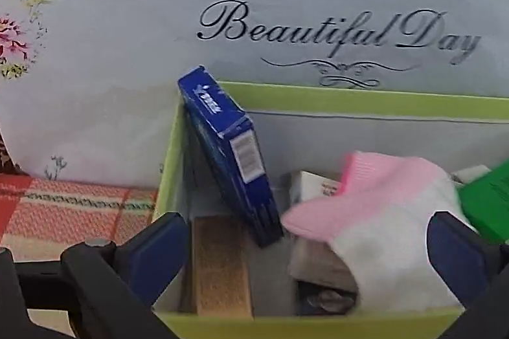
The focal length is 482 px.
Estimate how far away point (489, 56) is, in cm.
30.1
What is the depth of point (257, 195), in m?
0.263
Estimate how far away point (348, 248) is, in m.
0.194
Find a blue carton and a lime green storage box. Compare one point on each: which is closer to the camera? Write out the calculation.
Blue carton: at (228, 157), depth ≈ 24.0 cm
Lime green storage box: at (377, 323), depth ≈ 17.4 cm
Compare the depths: 17.4 < 24.0
Closer: lime green storage box
